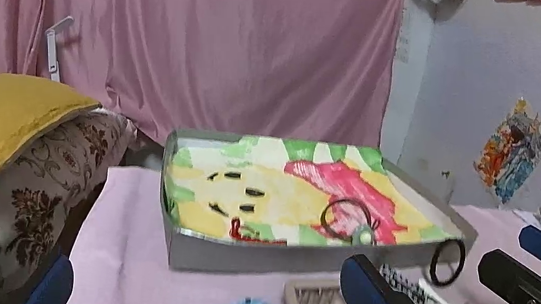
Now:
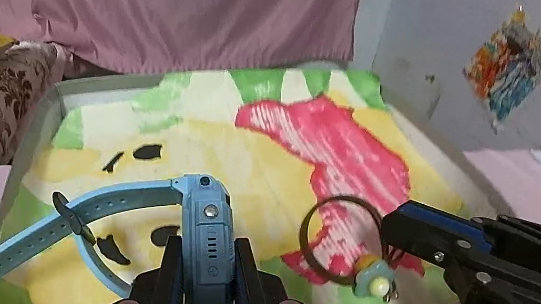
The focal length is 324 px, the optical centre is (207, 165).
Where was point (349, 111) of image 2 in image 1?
[358, 171]
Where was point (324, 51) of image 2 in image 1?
hidden
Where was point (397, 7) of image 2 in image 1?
[420, 111]
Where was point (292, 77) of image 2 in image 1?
[321, 148]
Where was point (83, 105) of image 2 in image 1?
[189, 146]
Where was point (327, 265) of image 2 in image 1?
[337, 232]
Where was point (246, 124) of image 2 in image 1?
[290, 171]
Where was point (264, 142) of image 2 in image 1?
[301, 181]
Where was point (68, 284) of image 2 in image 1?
[195, 218]
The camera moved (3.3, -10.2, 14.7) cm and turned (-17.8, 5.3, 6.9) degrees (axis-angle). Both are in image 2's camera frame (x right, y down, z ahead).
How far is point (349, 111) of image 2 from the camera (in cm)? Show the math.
In image 1: (358, 171)
Lens distortion: too large to triangulate
Depth by eye ≈ 30.6 cm
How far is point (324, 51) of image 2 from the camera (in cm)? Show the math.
In image 1: hidden, so can't triangulate
Depth by eye ≈ 127.2 cm
